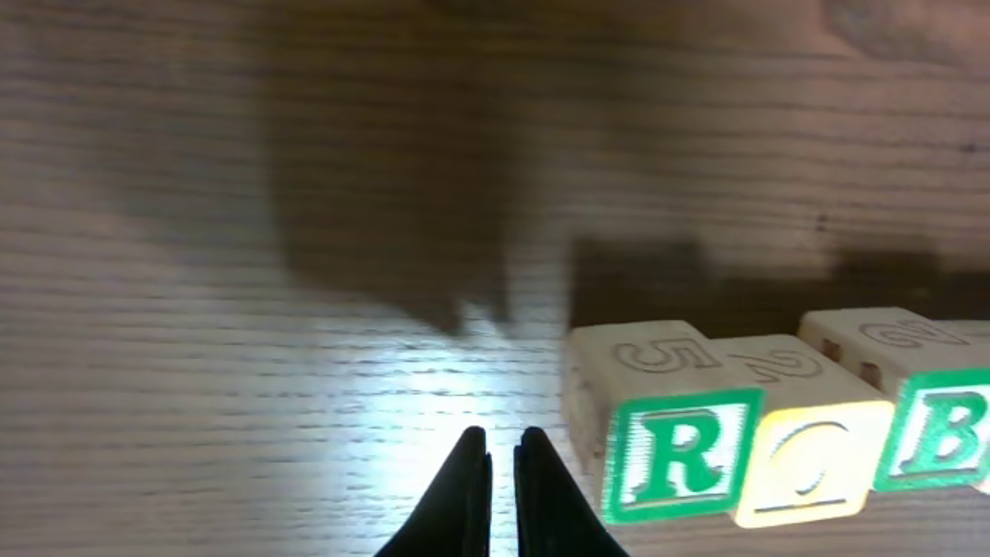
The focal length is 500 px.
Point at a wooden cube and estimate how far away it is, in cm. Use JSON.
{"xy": [661, 401], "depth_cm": 9.1}
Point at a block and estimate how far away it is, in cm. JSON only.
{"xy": [913, 355], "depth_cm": 10.4}
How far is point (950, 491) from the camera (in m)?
0.158
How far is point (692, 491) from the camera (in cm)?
9.8
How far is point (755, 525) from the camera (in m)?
0.104
